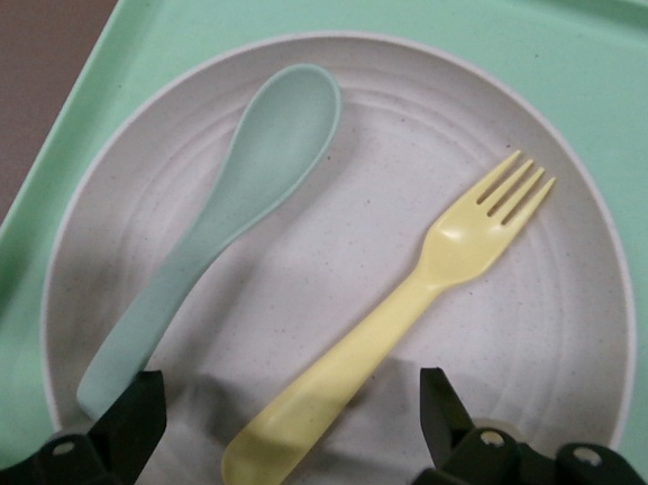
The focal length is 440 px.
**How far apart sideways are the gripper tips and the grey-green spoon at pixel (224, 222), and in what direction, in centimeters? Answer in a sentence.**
The lateral move that lines the hand up with the grey-green spoon at pixel (224, 222) is 2.5 centimeters to the left.

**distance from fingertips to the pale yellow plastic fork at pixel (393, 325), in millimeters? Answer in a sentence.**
The pale yellow plastic fork at pixel (393, 325) lies roughly 43 millimeters from the fingertips.

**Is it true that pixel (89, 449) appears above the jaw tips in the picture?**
No.

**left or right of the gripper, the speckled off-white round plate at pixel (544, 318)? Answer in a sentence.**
Aligning the TCP with the speckled off-white round plate at pixel (544, 318) requires a shift to the right.

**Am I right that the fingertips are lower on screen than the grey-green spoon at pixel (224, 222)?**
Yes.

